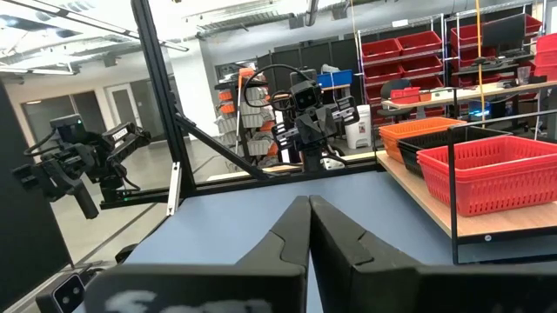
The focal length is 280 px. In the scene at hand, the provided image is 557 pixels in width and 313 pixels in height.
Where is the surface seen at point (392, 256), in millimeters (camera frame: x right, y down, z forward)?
(24, 21, 61)

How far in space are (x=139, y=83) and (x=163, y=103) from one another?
13.375 feet

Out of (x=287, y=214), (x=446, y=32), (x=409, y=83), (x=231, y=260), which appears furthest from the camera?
(x=446, y=32)

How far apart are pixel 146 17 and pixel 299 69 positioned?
0.39 metres

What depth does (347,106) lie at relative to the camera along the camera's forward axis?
59.3 centimetres

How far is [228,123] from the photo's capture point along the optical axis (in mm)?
2543

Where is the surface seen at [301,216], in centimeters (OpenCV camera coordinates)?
(0.7, 1.7, 8.4)

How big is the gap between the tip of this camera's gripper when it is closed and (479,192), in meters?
0.34

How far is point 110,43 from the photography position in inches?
161.34

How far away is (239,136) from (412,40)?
8.389 ft

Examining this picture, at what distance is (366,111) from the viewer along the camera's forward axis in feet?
11.15

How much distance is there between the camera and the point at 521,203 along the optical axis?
35.6 centimetres

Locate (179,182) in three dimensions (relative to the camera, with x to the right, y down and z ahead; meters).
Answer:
(-0.256, 0.063, 0.724)

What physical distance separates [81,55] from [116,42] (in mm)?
524

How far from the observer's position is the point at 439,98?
2220 millimetres

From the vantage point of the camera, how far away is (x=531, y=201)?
35.6 centimetres

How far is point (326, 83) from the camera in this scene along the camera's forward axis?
11.744 feet

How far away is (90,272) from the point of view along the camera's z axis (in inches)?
15.08

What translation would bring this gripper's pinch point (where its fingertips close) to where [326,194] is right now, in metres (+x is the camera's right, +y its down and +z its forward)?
(0.096, 0.063, 0.519)

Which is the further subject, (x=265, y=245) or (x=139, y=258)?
(x=139, y=258)

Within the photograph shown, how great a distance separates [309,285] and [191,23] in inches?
184.30

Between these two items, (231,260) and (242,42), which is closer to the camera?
(231,260)

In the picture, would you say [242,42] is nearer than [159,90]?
No

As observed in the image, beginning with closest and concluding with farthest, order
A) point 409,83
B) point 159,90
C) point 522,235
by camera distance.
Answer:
point 522,235 → point 159,90 → point 409,83

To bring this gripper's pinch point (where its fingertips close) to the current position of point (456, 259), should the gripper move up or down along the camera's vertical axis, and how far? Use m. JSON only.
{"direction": "down", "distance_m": 0.106}

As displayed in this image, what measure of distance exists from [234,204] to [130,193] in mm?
364

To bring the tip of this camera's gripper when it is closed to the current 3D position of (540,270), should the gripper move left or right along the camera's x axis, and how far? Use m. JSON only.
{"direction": "right", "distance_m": 0.021}
